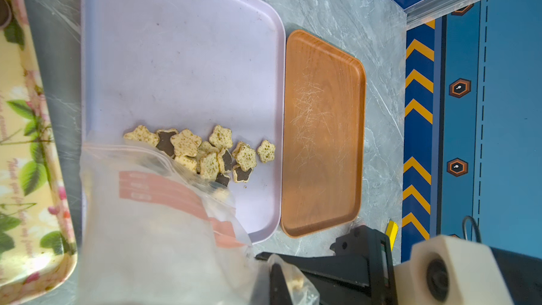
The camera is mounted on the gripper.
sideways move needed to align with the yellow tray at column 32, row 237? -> 194 millimeters left.
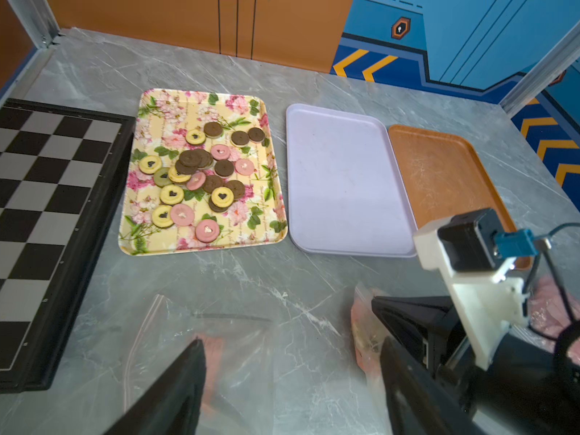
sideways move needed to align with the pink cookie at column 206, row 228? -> 119 millimeters left.
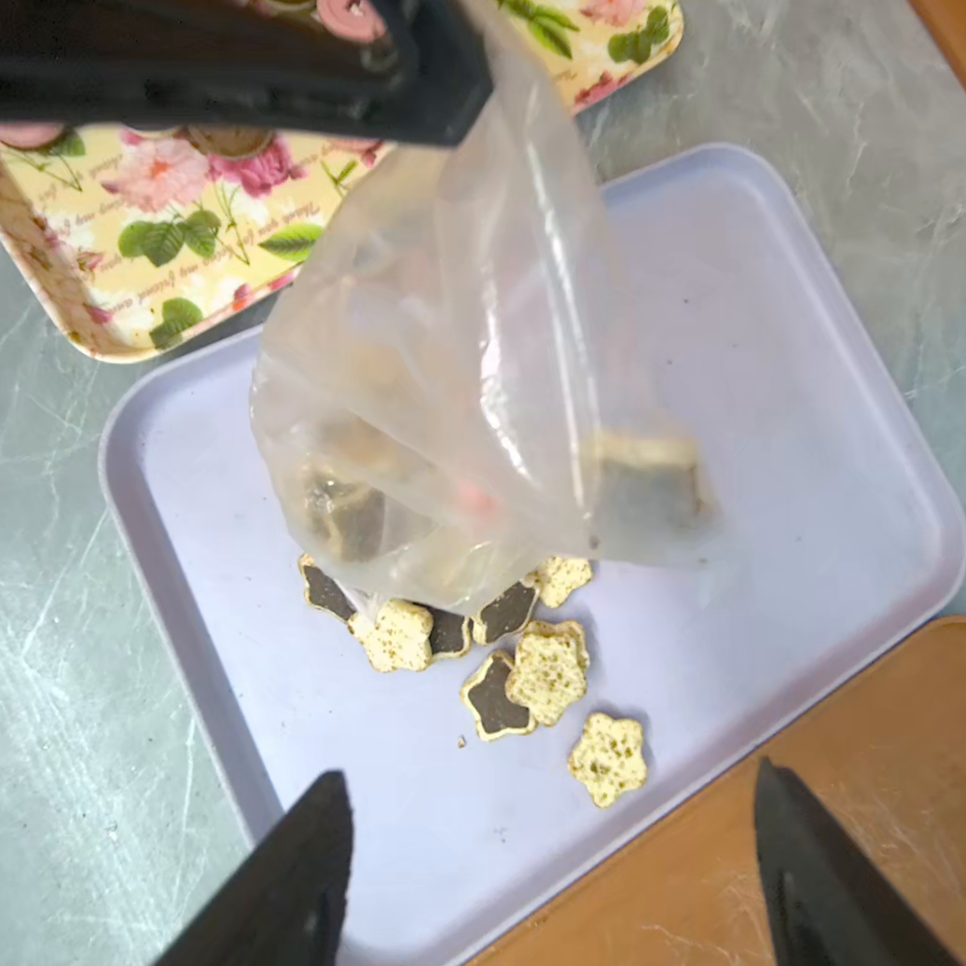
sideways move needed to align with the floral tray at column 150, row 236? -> 162 millimeters left.
